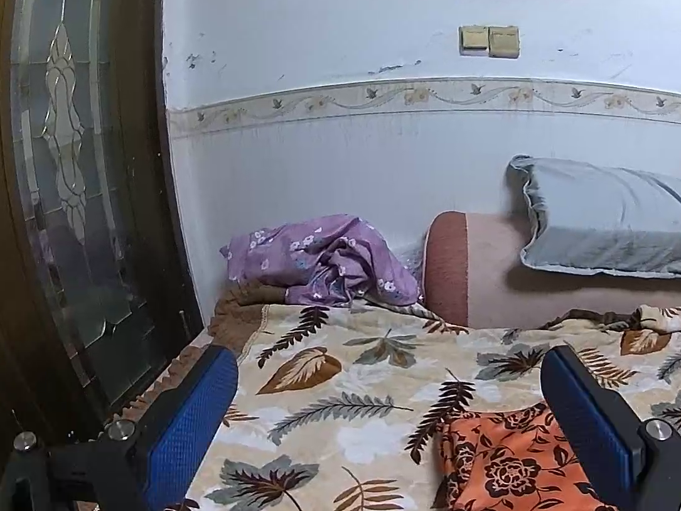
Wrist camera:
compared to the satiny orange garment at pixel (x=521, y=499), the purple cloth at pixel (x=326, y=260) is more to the left in this shot.
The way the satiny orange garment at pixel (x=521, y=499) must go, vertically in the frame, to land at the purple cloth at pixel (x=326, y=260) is up.
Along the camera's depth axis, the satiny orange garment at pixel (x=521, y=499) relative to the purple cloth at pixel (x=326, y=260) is closer.
